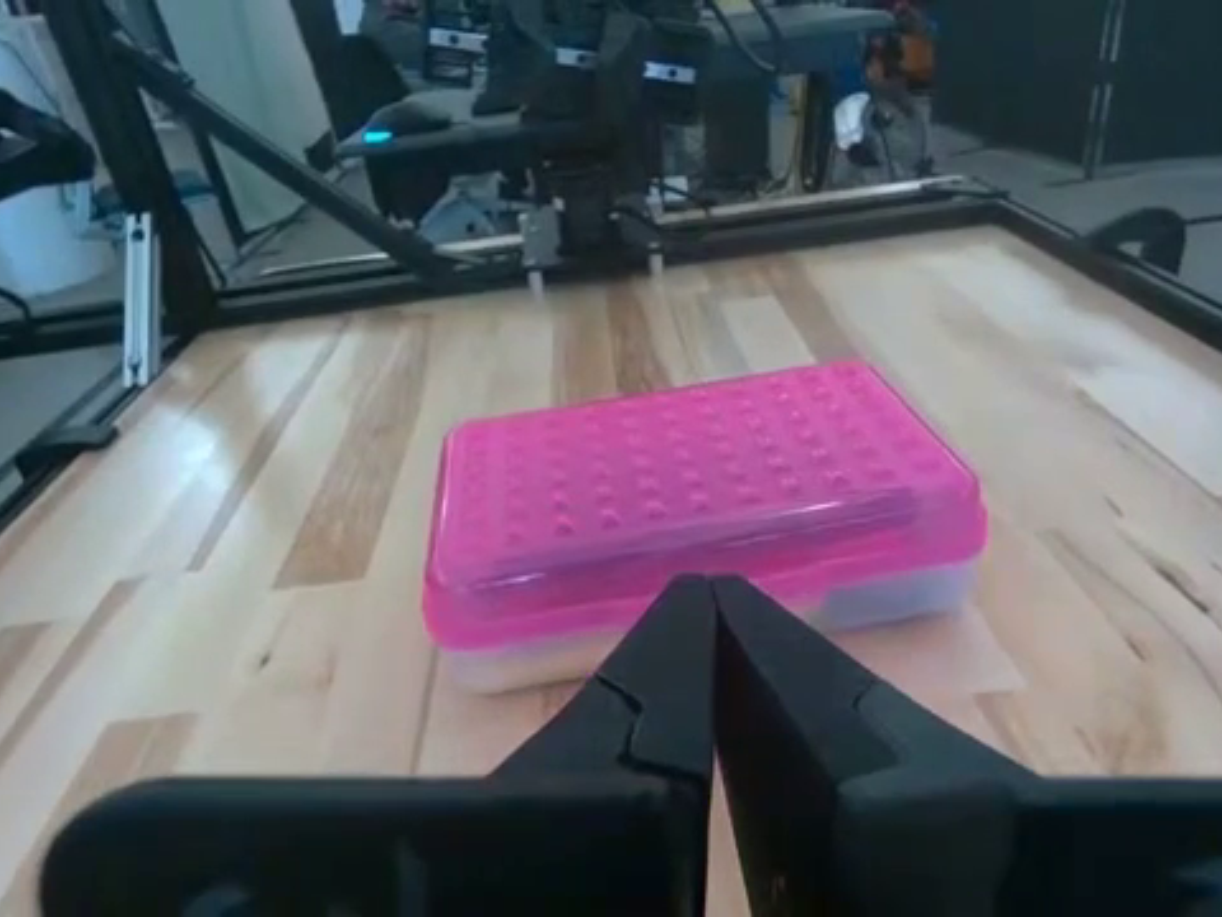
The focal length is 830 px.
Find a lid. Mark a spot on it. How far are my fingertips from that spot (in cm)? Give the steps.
Where the fingertips would meet: pixel (706, 606), depth ≈ 10.9 cm
Lid: pixel (775, 475), depth ≈ 31.5 cm
Ahead = object depth − fingertip depth = 31.5 − 10.9 = 20.6 cm
Right of the fingertips ≈ 4.6 cm
Down from the fingertips ≈ -1.5 cm
Straight-line distance = √(ahead² + right² + down²) = √(20.6² + 4.6² + (-1.5)²) = 21.2 cm
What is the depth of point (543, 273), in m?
0.738
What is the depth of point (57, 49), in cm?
62.6
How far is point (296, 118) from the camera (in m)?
4.420
